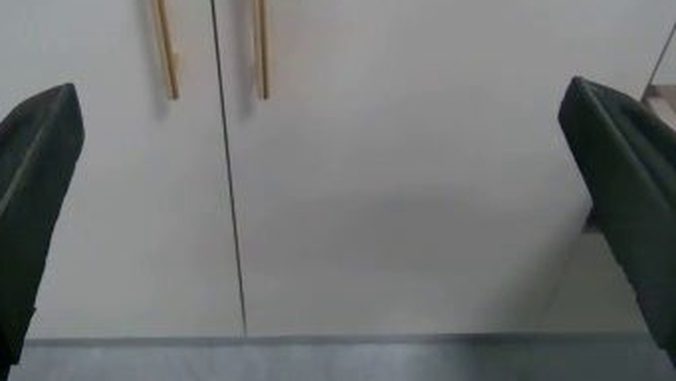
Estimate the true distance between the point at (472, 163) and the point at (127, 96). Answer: around 11.6 inches
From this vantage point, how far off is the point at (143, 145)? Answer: around 20.7 inches
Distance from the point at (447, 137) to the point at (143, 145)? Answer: around 9.9 inches
